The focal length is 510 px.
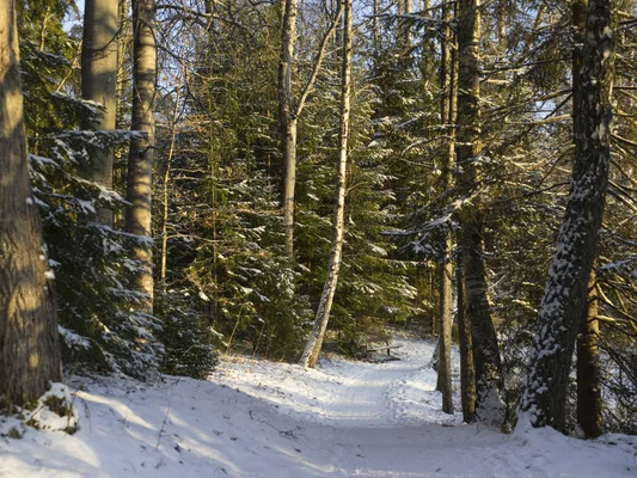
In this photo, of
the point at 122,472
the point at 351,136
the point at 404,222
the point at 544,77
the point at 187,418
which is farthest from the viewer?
the point at 351,136

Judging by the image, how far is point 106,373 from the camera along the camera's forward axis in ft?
20.5

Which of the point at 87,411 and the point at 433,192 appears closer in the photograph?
the point at 87,411

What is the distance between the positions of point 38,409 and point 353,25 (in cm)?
1504

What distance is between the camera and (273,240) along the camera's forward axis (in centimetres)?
1677

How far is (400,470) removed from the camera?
220 inches

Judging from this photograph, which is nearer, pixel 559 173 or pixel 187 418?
pixel 187 418

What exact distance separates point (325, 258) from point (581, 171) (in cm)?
1396

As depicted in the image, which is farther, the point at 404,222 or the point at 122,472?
the point at 404,222

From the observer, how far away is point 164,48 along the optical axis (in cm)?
797

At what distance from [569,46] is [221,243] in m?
10.5

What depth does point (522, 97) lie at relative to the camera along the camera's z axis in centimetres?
846

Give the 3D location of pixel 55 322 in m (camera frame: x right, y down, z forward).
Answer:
(-2.19, 0.69, 4.27)

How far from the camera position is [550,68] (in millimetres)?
7394

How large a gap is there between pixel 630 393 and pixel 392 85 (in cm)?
1268

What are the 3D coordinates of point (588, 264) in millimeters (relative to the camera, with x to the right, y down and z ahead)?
(3185, 303, 6028)

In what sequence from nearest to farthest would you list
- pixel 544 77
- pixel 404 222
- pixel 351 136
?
1. pixel 544 77
2. pixel 404 222
3. pixel 351 136

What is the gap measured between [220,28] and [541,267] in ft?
22.4

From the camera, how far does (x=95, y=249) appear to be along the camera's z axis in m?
5.44

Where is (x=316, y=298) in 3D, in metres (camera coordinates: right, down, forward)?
(-0.10, 2.41, 20.84)

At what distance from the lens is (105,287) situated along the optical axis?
18.6 ft

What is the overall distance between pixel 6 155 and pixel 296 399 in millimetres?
8292

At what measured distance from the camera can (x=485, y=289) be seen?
801cm
